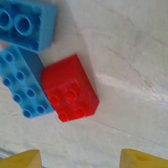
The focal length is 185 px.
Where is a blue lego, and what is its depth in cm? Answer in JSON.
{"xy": [20, 81], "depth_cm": 14.7}
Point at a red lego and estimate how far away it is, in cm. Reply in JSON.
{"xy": [70, 88], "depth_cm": 13.8}
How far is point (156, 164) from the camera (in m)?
0.072
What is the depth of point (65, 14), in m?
0.135
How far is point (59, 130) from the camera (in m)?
0.190
